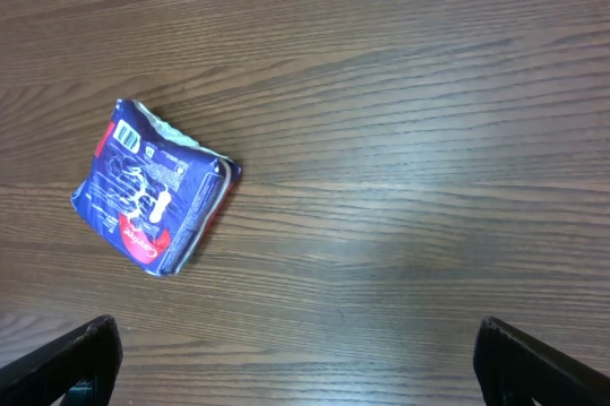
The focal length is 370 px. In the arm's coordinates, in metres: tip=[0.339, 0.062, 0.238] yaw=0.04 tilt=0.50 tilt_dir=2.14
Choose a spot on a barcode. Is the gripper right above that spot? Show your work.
Barcode: at (126, 135)
Going straight down, the gripper lands at: (369, 239)
Gap right in the picture ≈ -0.216 m
Gap up in the picture ≈ 0.095 m
Picture right, in the arm's axes = (cos(yaw), sin(yaw)) = (cos(0.04), sin(0.04)) = (0.999, 0.040)
Picture up, in the arm's axes = (-sin(yaw), cos(yaw)) = (-0.040, 0.999)
Move = gap right · picture right + gap up · picture up = -0.216 · (0.999, 0.040) + 0.095 · (-0.040, 0.999) = (-0.220, 0.086) m
New position = tip + move = (0.339, 0.062) + (-0.220, 0.086) = (0.119, 0.148) m
Distance to move = √((-0.220)² + 0.086²) = 0.236 m
Lined up (within 0.02 m)? 0.236 ≥ 0.02, so no
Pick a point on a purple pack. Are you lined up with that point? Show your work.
Purple pack: at (148, 197)
Going straight down, the gripper lands at: (369, 239)
Gap right in the picture ≈ -0.193 m
Gap up in the picture ≈ 0.037 m
Picture right, in the arm's axes = (cos(yaw), sin(yaw)) = (cos(0.04), sin(0.04)) = (0.999, 0.040)
Picture up, in the arm's axes = (-sin(yaw), cos(yaw)) = (-0.040, 0.999)
Move = gap right · picture right + gap up · picture up = -0.193 · (0.999, 0.040) + 0.037 · (-0.040, 0.999) = (-0.194, 0.029) m
New position = tip + move = (0.339, 0.062) + (-0.194, 0.029) = (0.145, 0.091) m
Distance to move = √((-0.194)² + 0.029²) = 0.196 m
Lined up (within 0.02 m)? 0.196 ≥ 0.02, so no
